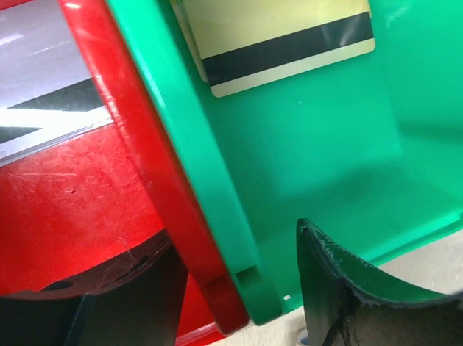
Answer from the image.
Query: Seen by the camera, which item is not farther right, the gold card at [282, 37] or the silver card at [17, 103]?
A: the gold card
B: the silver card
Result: B
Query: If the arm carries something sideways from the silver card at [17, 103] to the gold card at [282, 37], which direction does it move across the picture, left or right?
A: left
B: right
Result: B
